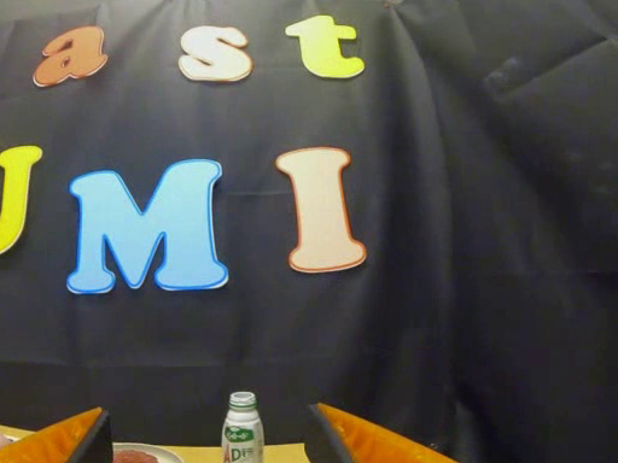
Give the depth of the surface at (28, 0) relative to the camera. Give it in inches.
Approx. 50.7 inches.
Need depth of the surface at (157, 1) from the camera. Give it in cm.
Approx. 100.2 centimetres.
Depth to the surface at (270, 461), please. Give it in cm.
Approx. 56.7 centimetres.
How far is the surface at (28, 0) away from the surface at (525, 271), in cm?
Approx. 235.5 centimetres.
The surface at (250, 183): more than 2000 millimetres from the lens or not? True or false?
False.
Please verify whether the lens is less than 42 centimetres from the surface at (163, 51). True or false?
False.
